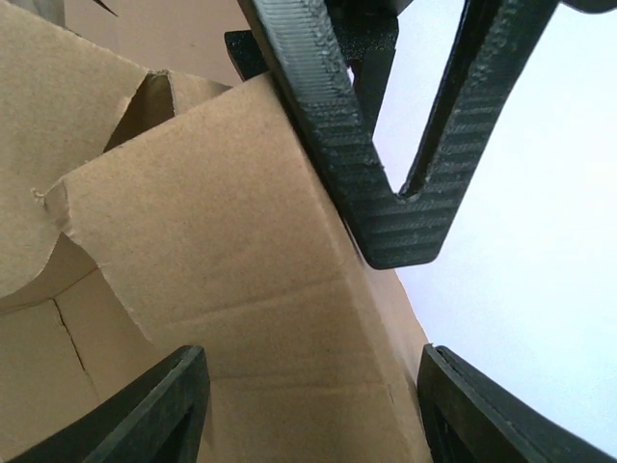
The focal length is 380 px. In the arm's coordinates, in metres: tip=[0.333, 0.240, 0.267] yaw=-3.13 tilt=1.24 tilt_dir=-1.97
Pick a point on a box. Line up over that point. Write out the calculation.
Box: pixel (172, 221)
Going straight down, the gripper lands at: (312, 367)
Error right in the image ~ -0.043 m
Error up in the image ~ 0.024 m
Image right, in the arm's axes = (cos(yaw), sin(yaw)) = (cos(-3.13), sin(-3.13)) = (-1.000, -0.012)
Image up, in the arm's axes = (-sin(yaw), cos(yaw)) = (0.012, -1.000)
Move = error right * image right + error up * image up = -0.043 * (-1.000, -0.012) + 0.024 * (0.012, -1.000) = (0.043, -0.023) m
Goal = tip + move = (0.333, 0.240) + (0.043, -0.023) = (0.376, 0.217) m
Distance to move = sqrt(0.043**2 + (-0.023)**2) = 0.049 m
Already lined up (within 0.02 m)? 0.049 >= 0.02, so no
